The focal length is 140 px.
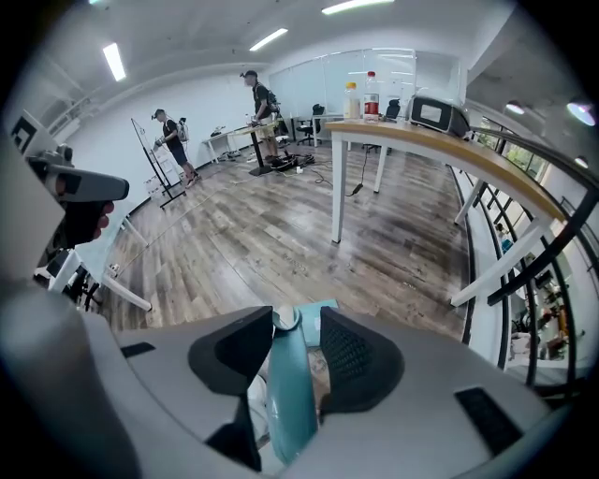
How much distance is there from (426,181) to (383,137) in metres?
1.999

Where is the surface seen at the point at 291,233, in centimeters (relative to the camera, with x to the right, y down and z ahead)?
(-6.3, -4.2, 117.5)

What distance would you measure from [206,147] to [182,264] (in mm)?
4169

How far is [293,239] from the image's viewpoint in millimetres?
1122

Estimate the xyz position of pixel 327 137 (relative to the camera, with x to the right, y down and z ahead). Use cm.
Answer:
(83.3, -299.3, 366.3)

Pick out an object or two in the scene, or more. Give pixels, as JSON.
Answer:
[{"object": "teal handle", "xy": [288, 394]}]

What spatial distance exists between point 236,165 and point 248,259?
116.14 inches

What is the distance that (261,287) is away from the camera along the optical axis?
2.870 ft

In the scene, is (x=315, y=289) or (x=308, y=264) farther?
(x=308, y=264)

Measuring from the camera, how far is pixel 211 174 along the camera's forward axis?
287.1 cm

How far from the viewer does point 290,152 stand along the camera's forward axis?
299.1 cm

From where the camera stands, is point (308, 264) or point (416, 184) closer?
point (308, 264)

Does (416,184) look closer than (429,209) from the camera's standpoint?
No

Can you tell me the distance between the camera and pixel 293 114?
371.5 centimetres

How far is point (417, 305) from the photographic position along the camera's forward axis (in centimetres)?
64.2

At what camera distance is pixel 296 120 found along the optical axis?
12.077ft

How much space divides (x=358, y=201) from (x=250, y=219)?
1.127 metres

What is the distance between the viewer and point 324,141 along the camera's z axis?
3543mm
